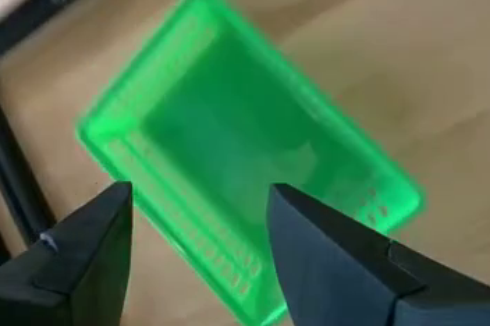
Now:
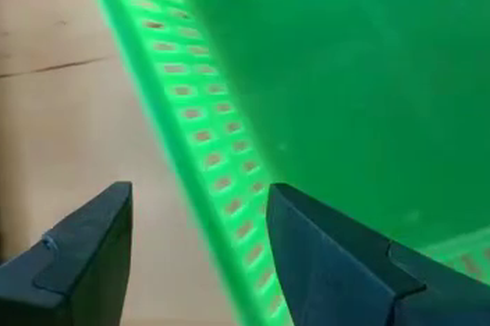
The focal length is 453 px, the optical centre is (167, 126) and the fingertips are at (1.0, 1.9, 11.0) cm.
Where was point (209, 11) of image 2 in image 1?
[161, 140]
